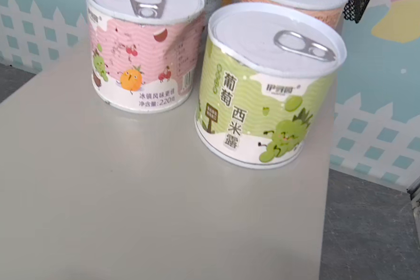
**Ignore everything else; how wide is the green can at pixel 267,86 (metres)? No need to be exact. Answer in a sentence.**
The physical width of the green can at pixel 267,86 comes out to 0.07 m.

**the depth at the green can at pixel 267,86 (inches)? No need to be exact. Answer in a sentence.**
The range from the camera to the green can at pixel 267,86 is 6 in.

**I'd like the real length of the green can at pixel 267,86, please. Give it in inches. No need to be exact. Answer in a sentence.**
The physical length of the green can at pixel 267,86 comes to roughly 4 in.

